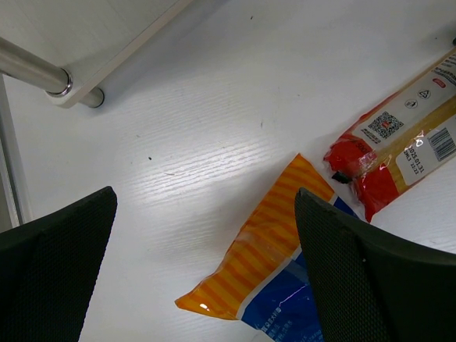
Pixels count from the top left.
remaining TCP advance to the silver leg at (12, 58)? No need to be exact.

around 5 inches

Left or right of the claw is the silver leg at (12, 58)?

left

